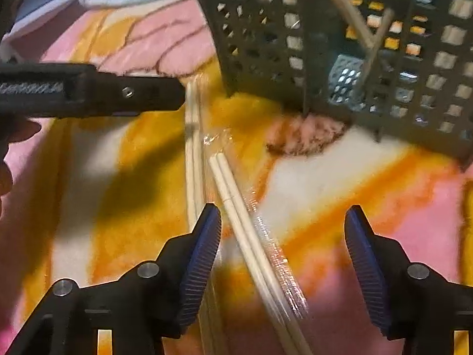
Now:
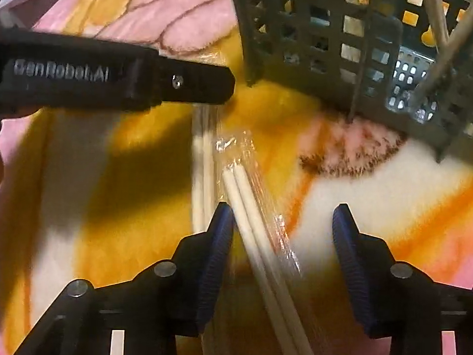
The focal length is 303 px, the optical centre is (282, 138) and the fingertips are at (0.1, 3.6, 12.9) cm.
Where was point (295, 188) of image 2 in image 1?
[263, 166]
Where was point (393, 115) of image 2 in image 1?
[334, 107]
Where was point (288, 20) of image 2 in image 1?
[251, 44]
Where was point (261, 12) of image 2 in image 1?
[231, 40]
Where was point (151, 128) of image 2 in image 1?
[152, 132]
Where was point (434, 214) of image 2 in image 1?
[375, 180]
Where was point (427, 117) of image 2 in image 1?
[361, 107]
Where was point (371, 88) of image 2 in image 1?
[317, 89]
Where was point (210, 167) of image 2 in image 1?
[199, 157]
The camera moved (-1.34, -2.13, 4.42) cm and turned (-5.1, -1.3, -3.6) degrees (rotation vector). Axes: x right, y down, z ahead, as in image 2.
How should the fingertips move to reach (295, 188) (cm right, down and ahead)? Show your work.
Same point in image 1: (263, 166)
Lens distortion: small
Corrected for the turn = (263, 166) rotated by (5.1, 1.3, 3.6) degrees = (269, 138)
Parallax in y = 138 - 188 = -50 px
Pixels from centre = 138 - 138 = 0 px
Depth = (focal length * move down - pixels from centre * move ahead) / parallax = (303 * (-2.13) - 0 * 4.42) / (-50) = (-645.39 - 0) / (-50) = -645.39 / (-50) = 12.9 cm
Right of the camera = (x - centre x) * depth / focal length = (295 - 282) * 12.9 / 303 = 0.6 cm
Down from the camera = (y - centre y) * depth / focal length = (188 - 138) * 12.9 / 303 = 2.1 cm
From the fingertips = (right, down, depth) - fingertips = (0.6, 2.1, 12.9) - (0.1, 3.6, 12.9) = (0.5, -1.5, 0.0) cm
Is that point where the fingertips would close? maybe
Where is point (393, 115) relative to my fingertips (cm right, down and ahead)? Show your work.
Same point in image 1: (334, 107)
Lens distortion: too large to triangulate
Depth by eye ~ 13.5 cm
Right of the camera ~ 5.2 cm
Down from the camera ~ -1.1 cm
From the fingertips = (right, down, depth) - fingertips = (5.2, -1.1, 13.5) - (0.1, 3.6, 12.9) = (5.1, -4.7, 0.6) cm
Is that point where the fingertips would close? no
